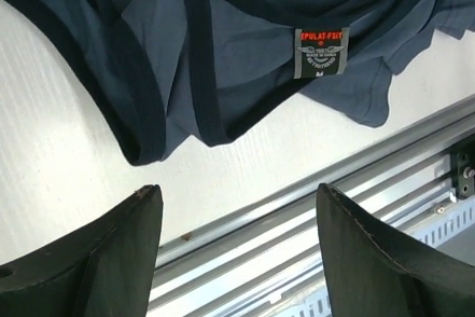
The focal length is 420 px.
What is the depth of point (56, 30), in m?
0.256
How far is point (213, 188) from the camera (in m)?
0.342
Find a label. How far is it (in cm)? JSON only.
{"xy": [319, 49], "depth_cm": 31.6}
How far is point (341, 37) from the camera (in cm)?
31.3
